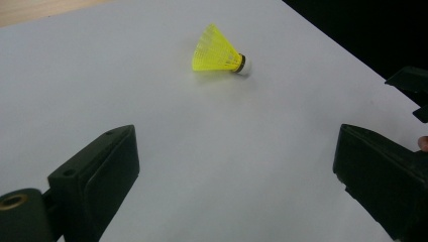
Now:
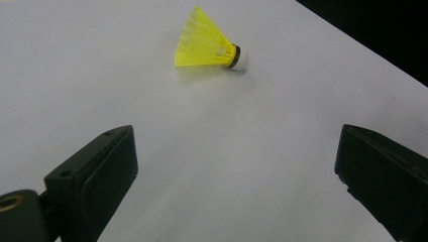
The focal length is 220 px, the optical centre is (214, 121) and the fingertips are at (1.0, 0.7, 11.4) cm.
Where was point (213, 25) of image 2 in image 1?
[224, 39]
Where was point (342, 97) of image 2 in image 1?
[329, 100]
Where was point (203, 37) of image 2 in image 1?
[216, 47]
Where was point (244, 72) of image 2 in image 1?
[248, 76]
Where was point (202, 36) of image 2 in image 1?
[215, 46]
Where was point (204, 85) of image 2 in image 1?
[215, 86]
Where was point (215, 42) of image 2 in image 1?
[225, 52]
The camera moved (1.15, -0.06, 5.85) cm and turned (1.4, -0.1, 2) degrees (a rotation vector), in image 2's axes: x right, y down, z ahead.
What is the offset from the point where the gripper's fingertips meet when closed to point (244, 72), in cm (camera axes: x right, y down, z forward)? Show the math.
Same point in image 1: (248, 76)
Lens distortion: small
Corrected for the turn = (248, 76) rotated by (-1.4, 0.1, -2) degrees = (247, 80)
Shift in y = 80 − 72 = 8 px, too small to triangulate
Depth by eye ≈ 27.0 cm
Right of the camera = (x − centre x) × depth ÷ focal length = (244 − 214) × 27.0 ÷ 220 = 3.7 cm
Down from the camera = (y − centre y) × depth ÷ focal length = (72 − 121) × 27.0 ÷ 220 = -6.0 cm
Offset = (right, down, depth) − fingertips = (3.7, -6.0, 27.0) − (1.0, 0.7, 11.4) = (2.7, -6.7, 15.6) cm
Would the fingertips close on that exact spot? no
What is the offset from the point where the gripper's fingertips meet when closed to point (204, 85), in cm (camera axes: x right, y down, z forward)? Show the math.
Same point in image 1: (215, 86)
Lens distortion: small
Corrected for the turn = (215, 86) rotated by (-1.4, 0.1, -2) degrees = (214, 91)
Shift in x = 214 − 204 = 10 px
Pixels from centre = 214 − 214 = 0 px
Depth = (focal length × move right − pixels from centre × move ahead) ÷ shift = (220 × 1.15 − 0 × 5.85) ÷ 10 = (253 − 0) ÷ 10 = 253 ÷ 10 = 25.3 cm
Right of the camera = (x − centre x) × depth ÷ focal length = (204 − 214) × 25.3 ÷ 220 = -1.1 cm
Down from the camera = (y − centre y) × depth ÷ focal length = (85 − 121) × 25.3 ÷ 220 = -4.1 cm
Offset = (right, down, depth) − fingertips = (-1.1, -4.1, 25.3) − (1.0, 0.7, 11.4) = (-2.1, -4.8, 13.9) cm
Would the fingertips close on that exact spot? no
